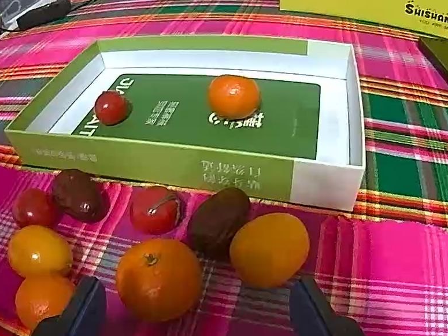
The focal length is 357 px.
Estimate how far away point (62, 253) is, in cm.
18.0
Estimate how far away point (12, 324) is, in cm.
17.4
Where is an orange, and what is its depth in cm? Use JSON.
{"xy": [233, 96], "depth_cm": 23.8}
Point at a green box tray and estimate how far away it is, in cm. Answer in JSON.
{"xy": [174, 165], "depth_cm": 20.8}
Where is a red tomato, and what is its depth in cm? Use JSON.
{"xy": [110, 107], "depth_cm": 26.4}
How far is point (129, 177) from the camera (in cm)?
23.1
